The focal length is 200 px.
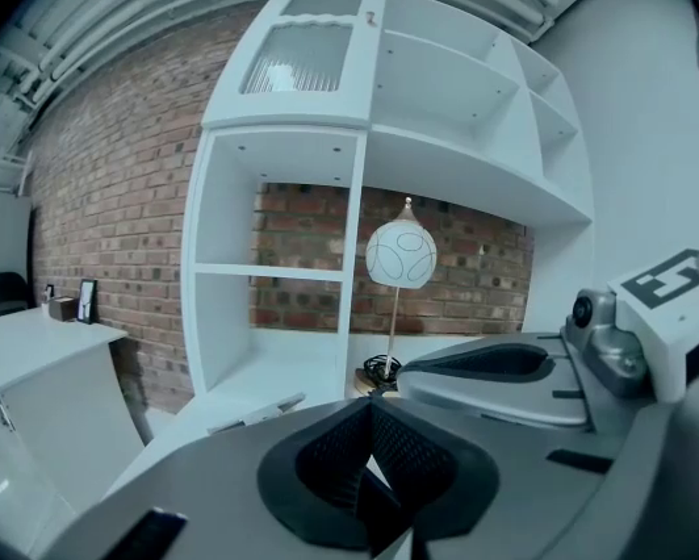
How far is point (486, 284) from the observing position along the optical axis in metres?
0.64

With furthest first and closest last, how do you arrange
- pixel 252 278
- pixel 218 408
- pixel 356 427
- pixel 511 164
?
pixel 252 278
pixel 511 164
pixel 218 408
pixel 356 427

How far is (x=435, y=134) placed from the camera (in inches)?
20.91

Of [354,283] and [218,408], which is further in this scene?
[354,283]

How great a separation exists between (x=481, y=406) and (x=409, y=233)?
11.09 inches

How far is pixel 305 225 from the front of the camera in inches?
23.45

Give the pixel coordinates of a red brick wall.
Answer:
(116, 188)

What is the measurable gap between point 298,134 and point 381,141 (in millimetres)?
144

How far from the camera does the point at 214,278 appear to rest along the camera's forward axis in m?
0.35

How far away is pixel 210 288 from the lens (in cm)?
34.0

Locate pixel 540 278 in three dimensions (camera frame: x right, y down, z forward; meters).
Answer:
(0.686, -0.023, 0.537)

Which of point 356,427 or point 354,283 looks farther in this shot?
point 354,283

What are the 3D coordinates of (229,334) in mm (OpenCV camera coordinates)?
(-275, 119, 408)

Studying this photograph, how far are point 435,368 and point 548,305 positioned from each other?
744 millimetres

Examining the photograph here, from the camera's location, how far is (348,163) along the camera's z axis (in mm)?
390

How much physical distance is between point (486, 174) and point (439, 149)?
134mm

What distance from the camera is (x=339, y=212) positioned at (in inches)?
23.52

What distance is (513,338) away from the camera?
10.5cm
